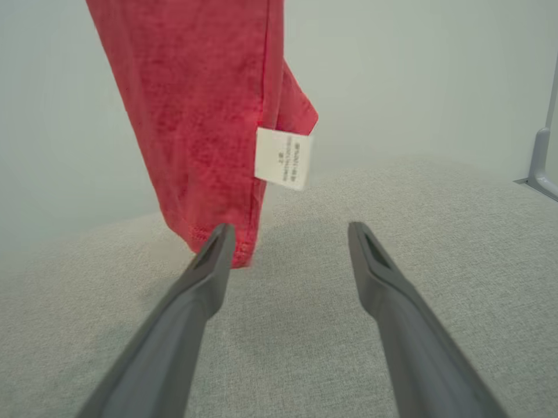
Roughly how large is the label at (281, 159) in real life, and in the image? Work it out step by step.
Real span ≈ 2.6 cm
Opposite edges: (277, 184), (286, 132)
Apparent span = √((286 − 277)² + (184 − 132)²) = 53 px
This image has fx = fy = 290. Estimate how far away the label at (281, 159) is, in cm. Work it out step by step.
Depth = focal length × real span ÷ apparent span = 290 × 2.6 ÷ 53 = 14.2 cm
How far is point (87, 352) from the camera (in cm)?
27.0
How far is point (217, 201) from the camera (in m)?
0.164
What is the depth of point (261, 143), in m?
0.146
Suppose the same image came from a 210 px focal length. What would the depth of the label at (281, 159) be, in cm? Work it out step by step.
Depth = focal length × real span ÷ apparent span = 210 × 2.6 ÷ 53 = 10.3 cm
